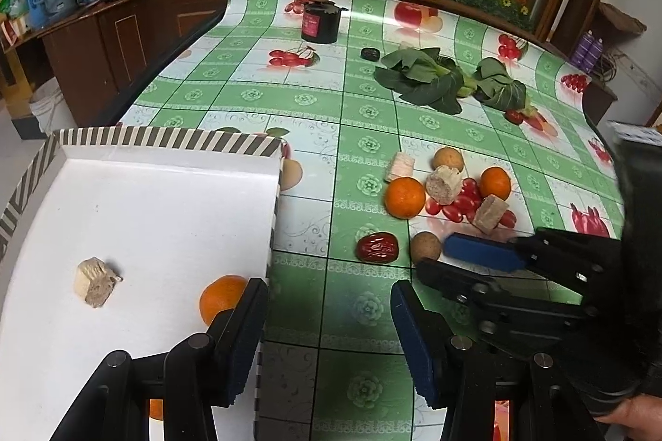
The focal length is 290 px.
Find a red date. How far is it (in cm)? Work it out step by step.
Pixel: (377, 246)
Edge pixels: (356, 247), (398, 247)
Apparent size = 398 - 356 = 42 px
True size ≈ 2.7 cm
Depth = focal length × true size / apparent size = 290 × 2.7 / 42 = 18.6 cm
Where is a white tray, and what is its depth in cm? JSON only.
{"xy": [175, 208], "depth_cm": 19.1}
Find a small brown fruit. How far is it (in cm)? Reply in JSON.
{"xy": [425, 246], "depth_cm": 18.3}
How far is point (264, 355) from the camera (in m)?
0.15
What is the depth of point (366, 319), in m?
0.17
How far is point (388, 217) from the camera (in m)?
0.22
